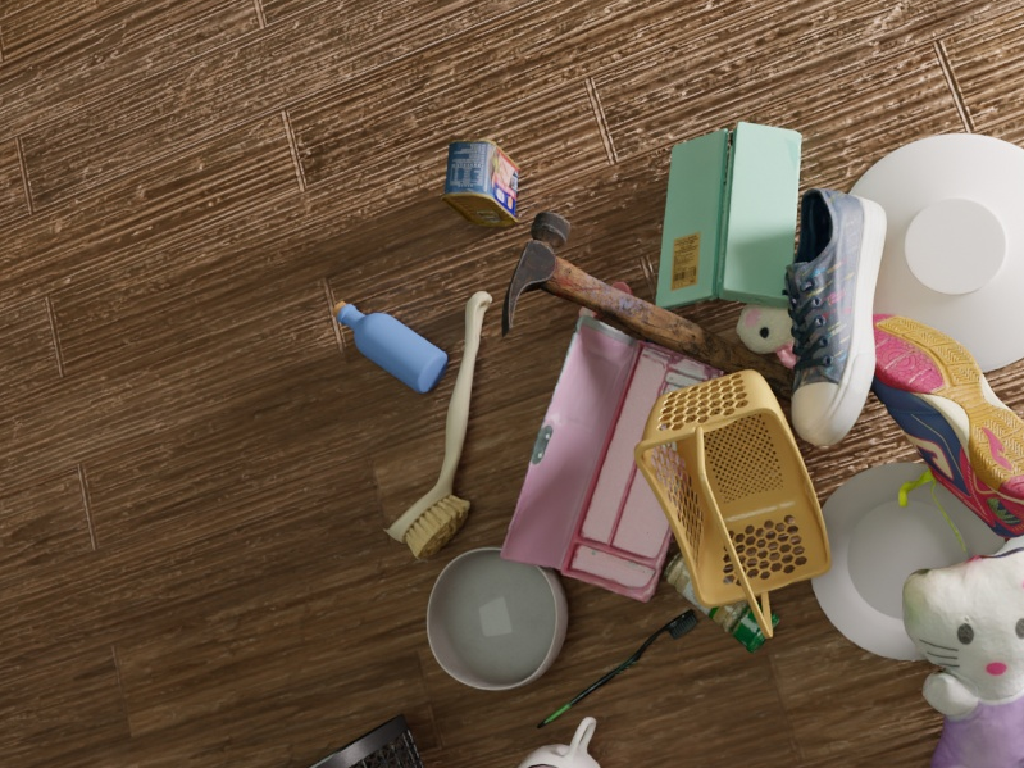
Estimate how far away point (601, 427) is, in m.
1.051
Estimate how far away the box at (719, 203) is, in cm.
110.8
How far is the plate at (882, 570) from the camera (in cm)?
105.2
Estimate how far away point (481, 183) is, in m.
1.139
